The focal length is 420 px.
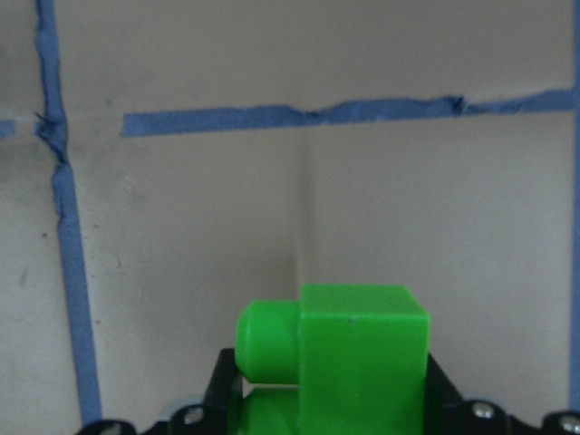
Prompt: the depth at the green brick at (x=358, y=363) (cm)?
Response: 13.0 cm

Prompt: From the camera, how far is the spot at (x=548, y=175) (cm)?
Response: 19.8 cm

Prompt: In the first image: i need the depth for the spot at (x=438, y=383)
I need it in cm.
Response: 12.6 cm

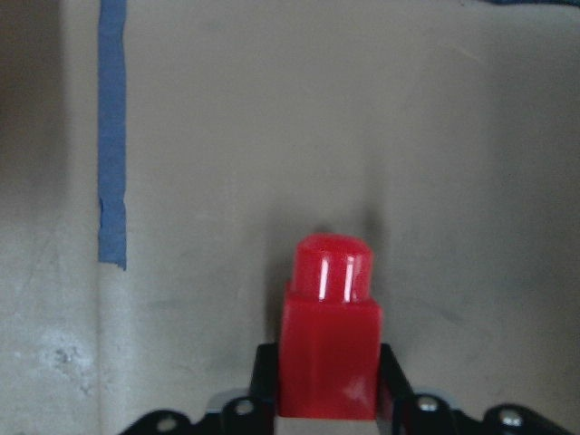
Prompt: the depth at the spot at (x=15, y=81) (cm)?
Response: 15.2 cm

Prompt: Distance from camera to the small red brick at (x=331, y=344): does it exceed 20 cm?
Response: no

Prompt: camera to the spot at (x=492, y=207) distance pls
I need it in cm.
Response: 16.6 cm

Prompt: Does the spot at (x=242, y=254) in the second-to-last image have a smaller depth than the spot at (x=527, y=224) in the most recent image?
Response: no

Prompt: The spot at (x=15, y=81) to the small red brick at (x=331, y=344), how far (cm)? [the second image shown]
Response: 14.5 cm

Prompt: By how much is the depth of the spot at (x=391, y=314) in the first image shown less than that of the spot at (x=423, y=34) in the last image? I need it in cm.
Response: 3.1 cm

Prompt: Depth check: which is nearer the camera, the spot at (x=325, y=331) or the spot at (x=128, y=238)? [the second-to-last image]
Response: the spot at (x=325, y=331)

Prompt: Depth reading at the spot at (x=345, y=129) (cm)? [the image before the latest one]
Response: 19.0 cm

